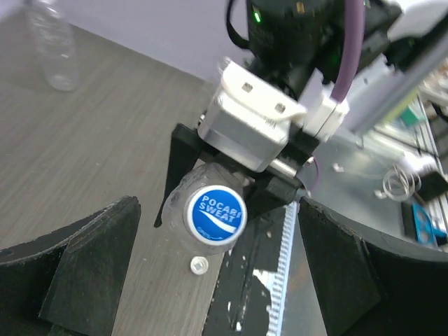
**Question:** Keeping the bottle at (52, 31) where it is, which way must the blue cap at (217, 211) be moved to reach it, right or left?
**Answer:** left

**Question:** Is the blue cap at (217, 211) narrow enough to go between the gripper's fingers at their full opening of 0.07 m? Yes or no?
**Answer:** yes

**Question:** To get to the bottle, which way along the depth axis does the blue cap at (217, 211) move, closer to the camera or farther from it?
**Answer:** farther

**Question:** Image-space vertical direction needed to move the blue cap at (217, 211) onto the bottle: up or down?
**Answer:** up

